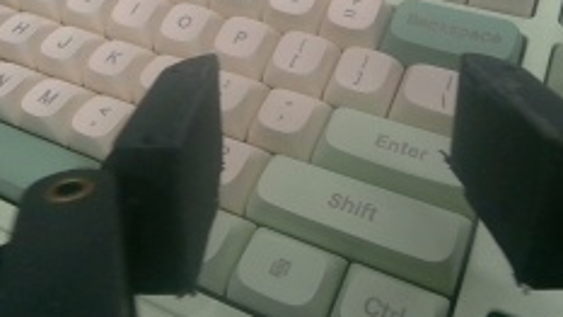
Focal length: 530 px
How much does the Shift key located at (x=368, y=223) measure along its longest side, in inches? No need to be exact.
2
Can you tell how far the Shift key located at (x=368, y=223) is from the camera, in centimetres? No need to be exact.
12
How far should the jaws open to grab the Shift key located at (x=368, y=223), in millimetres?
16
